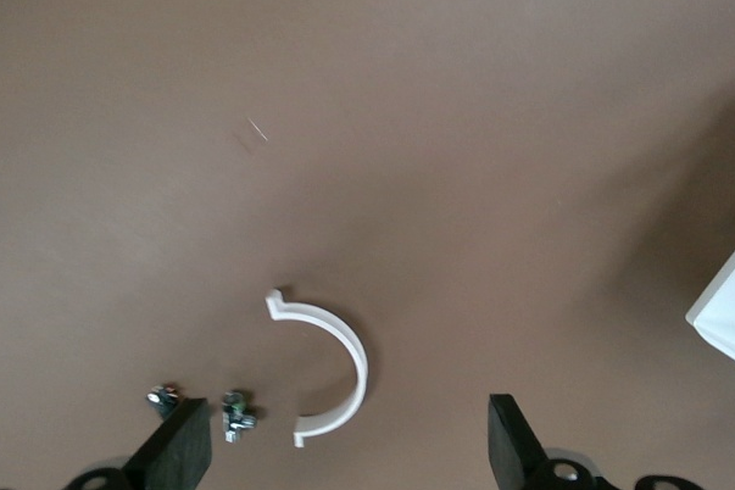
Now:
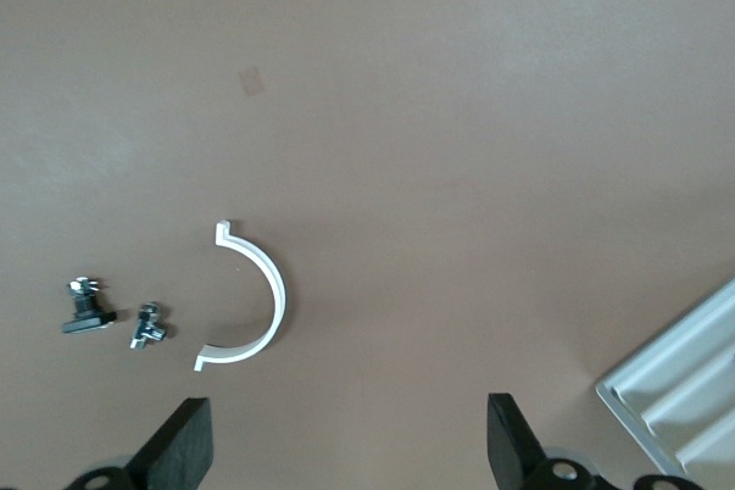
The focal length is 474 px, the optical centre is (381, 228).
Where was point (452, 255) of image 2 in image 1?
[532, 249]
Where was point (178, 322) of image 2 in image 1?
[264, 402]
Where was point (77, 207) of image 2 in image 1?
[127, 321]
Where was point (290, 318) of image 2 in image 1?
[377, 363]
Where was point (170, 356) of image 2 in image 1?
[267, 440]
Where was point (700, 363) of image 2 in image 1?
out of view
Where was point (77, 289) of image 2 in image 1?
[156, 401]
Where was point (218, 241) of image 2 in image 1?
[275, 316]
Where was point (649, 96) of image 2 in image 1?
out of view
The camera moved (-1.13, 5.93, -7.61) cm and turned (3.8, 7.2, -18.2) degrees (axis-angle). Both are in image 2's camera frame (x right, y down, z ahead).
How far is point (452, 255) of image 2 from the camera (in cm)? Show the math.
In image 1: (532, 249)
Lens distortion: small
Without the rotation = (532, 249) rotated by (-3.8, -7.2, 18.2) degrees = (452, 315)
Disparity in y = 315 − 255 = 60 px
Pixels from centre = 315 − 228 = 87 px
Depth = (focal length × move down − pixels from centre × move ahead) / disparity = (474 × 5.93 − 87 × (-7.61)) / 60 = (2810.82 − (-662.07)) / 60 = 3472.89 / 60 = 57.9 cm
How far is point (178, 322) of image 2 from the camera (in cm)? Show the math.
In image 1: (264, 402)
Lens distortion: small
Without the rotation = (264, 402) rotated by (-3.8, -7.2, 18.2) degrees = (137, 389)
Disparity in y = 389 − 322 = 67 px
Pixels from centre = 389 − 228 = 161 px
Depth = (focal length × move down − pixels from centre × move ahead) / disparity = (474 × 5.93 − 161 × (-7.61)) / 67 = (2810.82 − (-1225.21)) / 67 = 4036.03 / 67 = 60.2 cm
